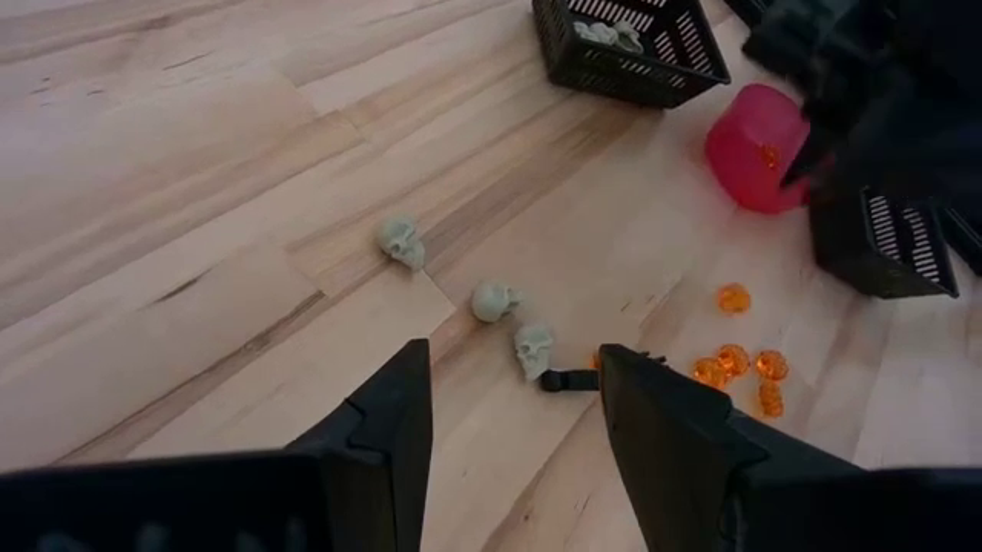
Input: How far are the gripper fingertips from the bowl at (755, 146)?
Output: 0.379 m
